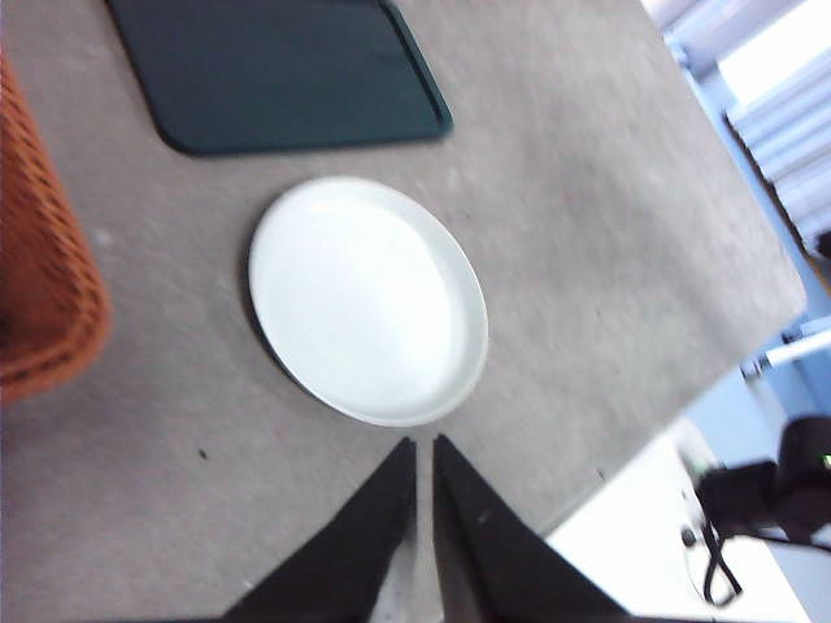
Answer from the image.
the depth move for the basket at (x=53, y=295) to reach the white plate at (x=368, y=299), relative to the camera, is farther
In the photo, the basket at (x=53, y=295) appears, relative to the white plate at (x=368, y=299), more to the left.
